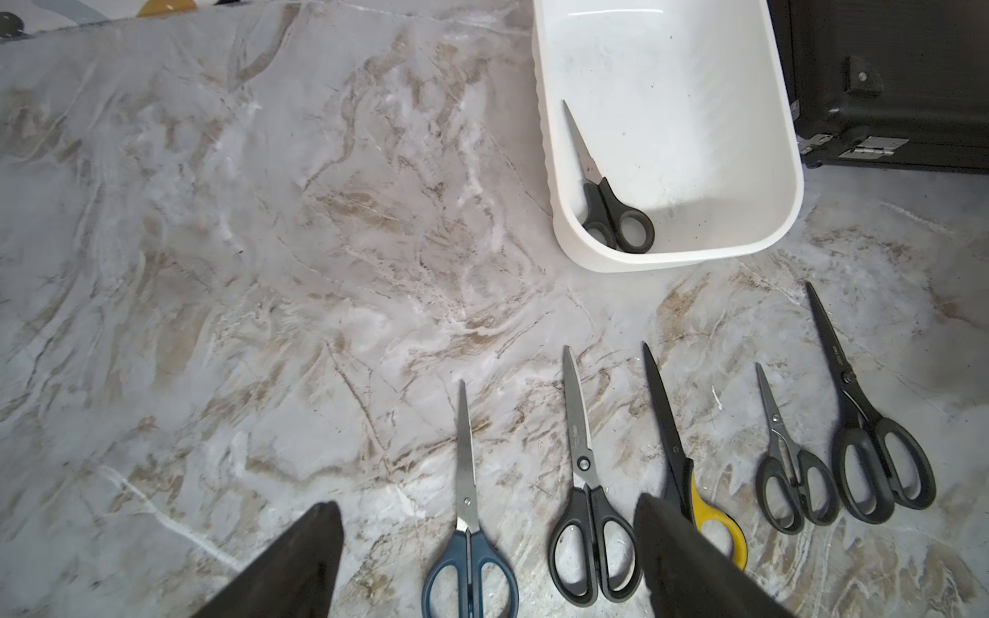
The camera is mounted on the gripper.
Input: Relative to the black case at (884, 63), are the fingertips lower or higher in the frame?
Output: lower
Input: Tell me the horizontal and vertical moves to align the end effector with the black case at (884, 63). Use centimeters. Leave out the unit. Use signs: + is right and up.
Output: 27.3, 12.8
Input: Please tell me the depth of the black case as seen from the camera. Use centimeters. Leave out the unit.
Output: 24.1
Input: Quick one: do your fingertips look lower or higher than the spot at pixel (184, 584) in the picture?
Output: higher
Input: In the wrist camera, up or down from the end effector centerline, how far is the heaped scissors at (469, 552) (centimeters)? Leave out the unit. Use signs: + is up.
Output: -15.8
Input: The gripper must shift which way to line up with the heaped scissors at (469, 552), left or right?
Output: left
